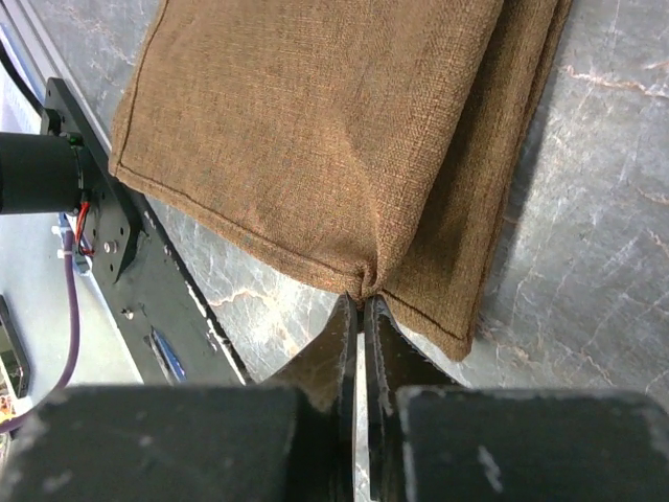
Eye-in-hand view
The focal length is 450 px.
[request] Pixel [306, 152] is how far from the camera?
[reply] 19.5 cm
[request] Verify: pixel [215, 209] has smaller depth from the camera than pixel [287, 234]. Answer yes or no.
[reply] No
[request] distance camera pixel [642, 49]
[reply] 11.5 cm
[request] So how far away from us is pixel [649, 385] in this picture?
[reply] 12.3 cm
[request] Pixel [91, 265] is how far from the camera?
[reply] 41.0 cm
[request] Find the real distance, not the image one, between pixel [642, 49] and pixel [649, 385].
[reply] 9.4 cm
[request] Let me know the depth of pixel [320, 136].
[reply] 18.9 cm
[request] Based on this photo, what's the distance between pixel [91, 265] and pixel [215, 209]?
[reply] 23.6 cm
